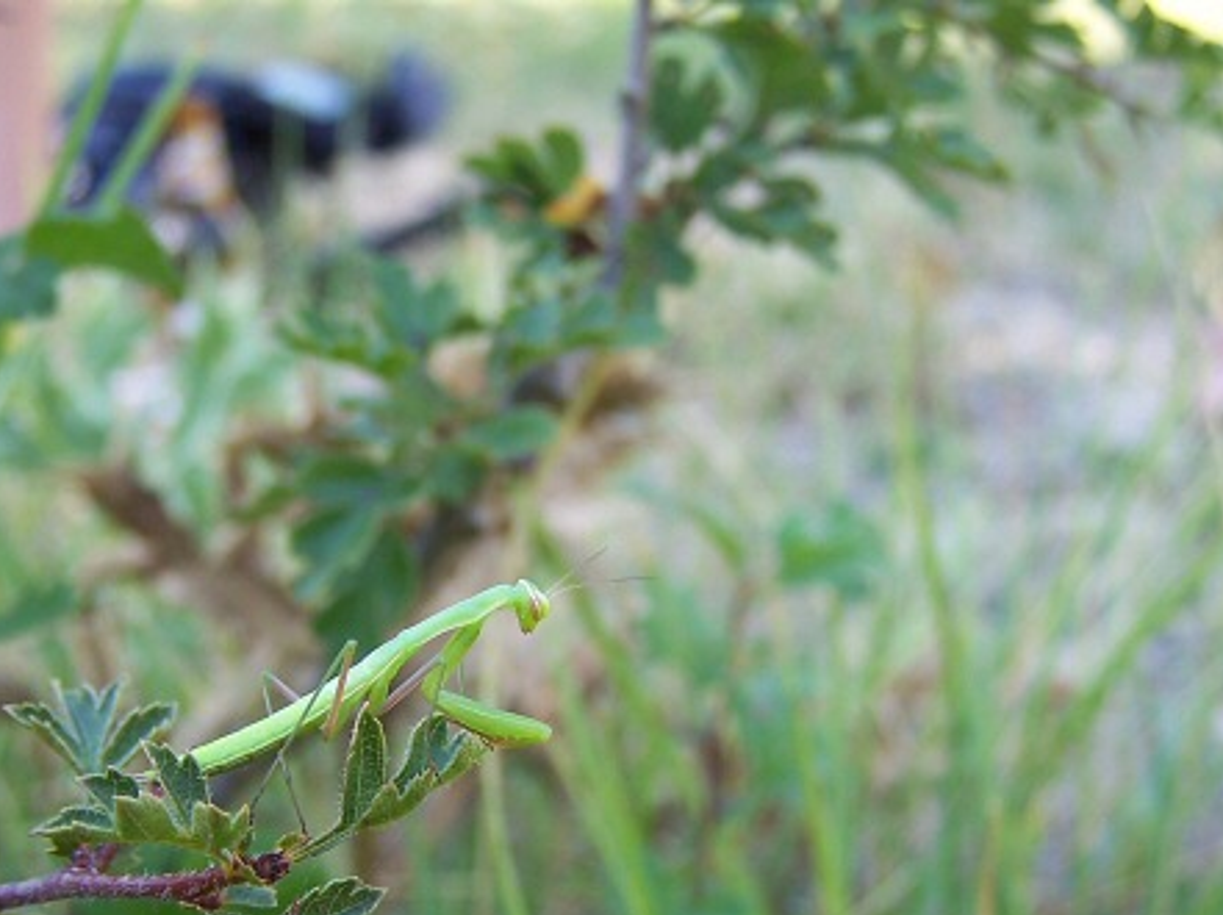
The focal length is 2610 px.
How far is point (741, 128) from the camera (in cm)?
58.5
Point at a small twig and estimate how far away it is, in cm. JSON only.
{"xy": [87, 891], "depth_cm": 38.3}
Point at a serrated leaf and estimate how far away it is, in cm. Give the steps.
Position in the image: (92, 727)
Endpoints: (6, 713), (165, 727)
Size in the image = sqrt((165 - 6)^2 + (727 - 713)^2) = 160 px
Actual size: about 2.4 cm
Depth = focal length * actual size / size in the image = 2610 * 2.4 / 160 = 39.1 cm
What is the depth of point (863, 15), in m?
0.559
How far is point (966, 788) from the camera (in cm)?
78.5
